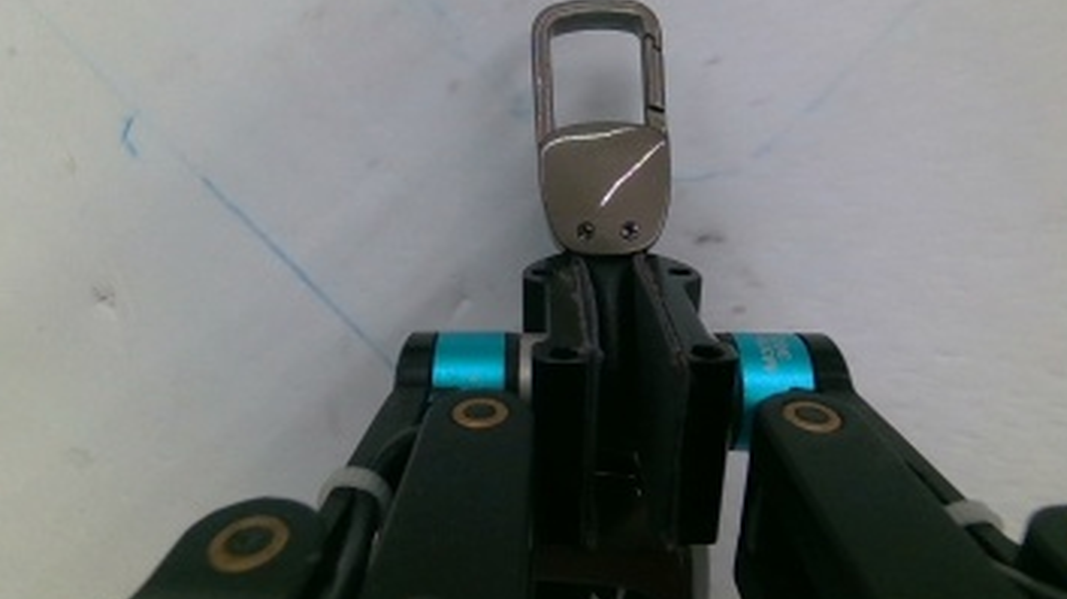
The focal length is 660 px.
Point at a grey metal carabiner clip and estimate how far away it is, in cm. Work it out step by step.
Position in the image: (606, 158)
Opposite edges: (594, 0), (610, 253)
Span in the image = sqrt((610 - 594)^2 + (253 - 0)^2) = 254 px
Actual span ≈ 3.5 cm
Depth = focal length * actual span / span in the image = 660 * 3.5 / 254 = 9.1 cm
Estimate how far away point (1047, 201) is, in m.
0.118
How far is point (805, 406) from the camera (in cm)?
7.4
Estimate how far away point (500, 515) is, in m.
0.056
